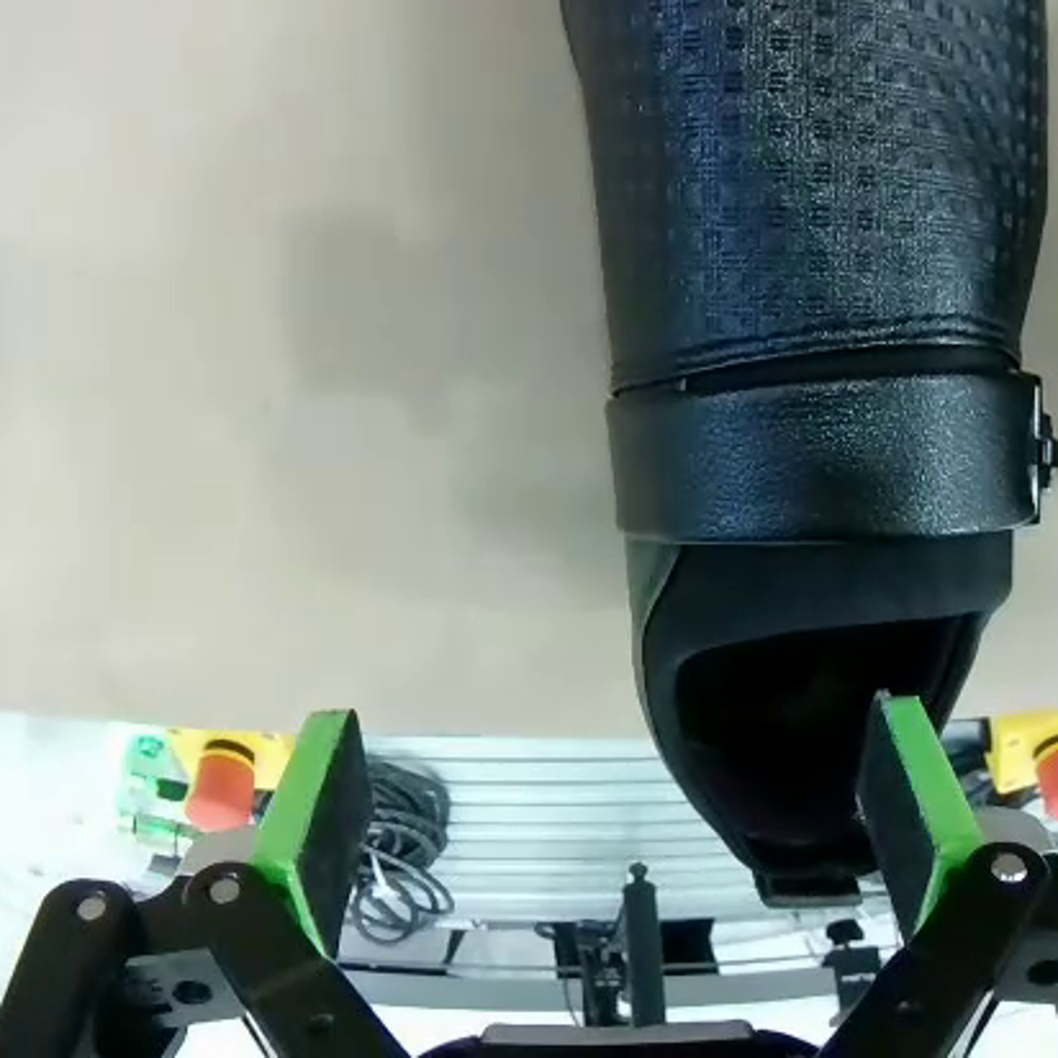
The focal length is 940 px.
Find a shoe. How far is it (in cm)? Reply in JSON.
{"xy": [805, 3], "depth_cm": 11.4}
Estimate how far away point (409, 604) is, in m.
0.273
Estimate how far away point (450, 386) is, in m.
0.221
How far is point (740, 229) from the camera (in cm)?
12.3
